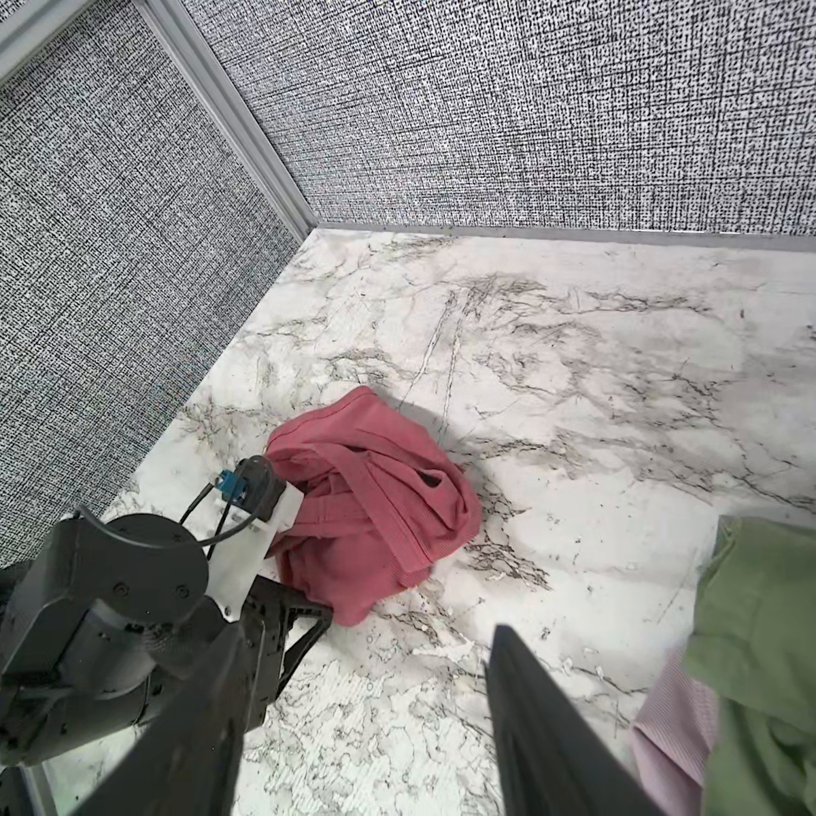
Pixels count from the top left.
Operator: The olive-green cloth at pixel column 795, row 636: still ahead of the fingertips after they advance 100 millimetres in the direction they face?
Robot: no
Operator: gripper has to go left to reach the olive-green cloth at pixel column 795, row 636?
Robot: no
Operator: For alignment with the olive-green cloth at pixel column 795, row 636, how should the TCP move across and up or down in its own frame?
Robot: 200 millimetres to the right and 103 millimetres down
